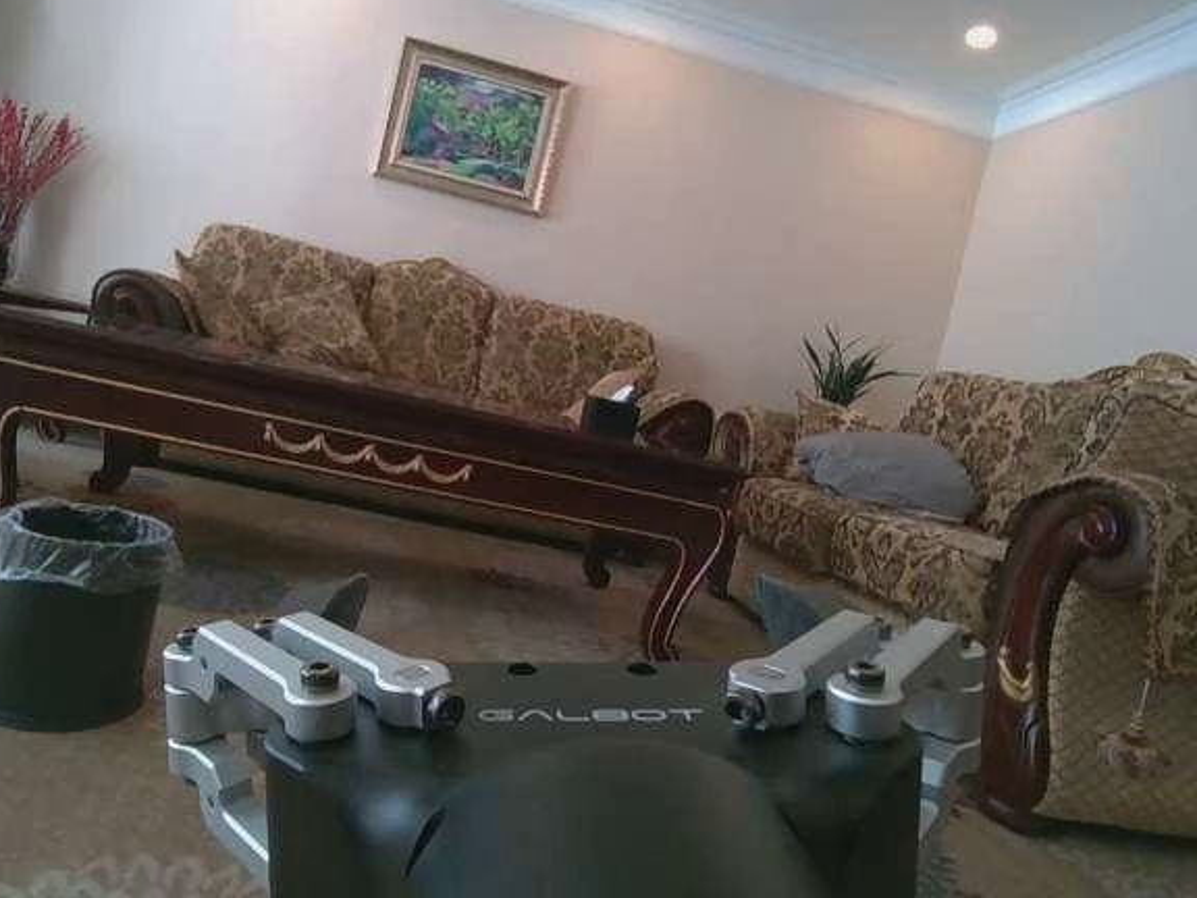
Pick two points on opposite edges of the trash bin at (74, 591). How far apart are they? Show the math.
Real size ~ 34.0 cm
Endpoints: (71, 731), (76, 503)
Apparent size = sqrt((76 - 71)**2 + (731 - 503)**2) = 228 px
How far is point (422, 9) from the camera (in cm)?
372.7
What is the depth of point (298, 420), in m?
1.752
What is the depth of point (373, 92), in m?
3.726
